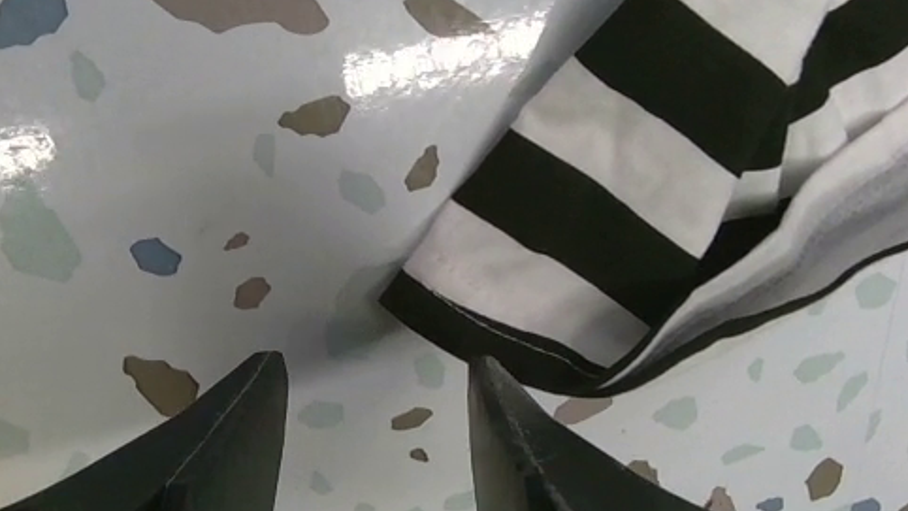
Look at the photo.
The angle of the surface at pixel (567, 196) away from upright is 74°.
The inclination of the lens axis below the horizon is 57°.
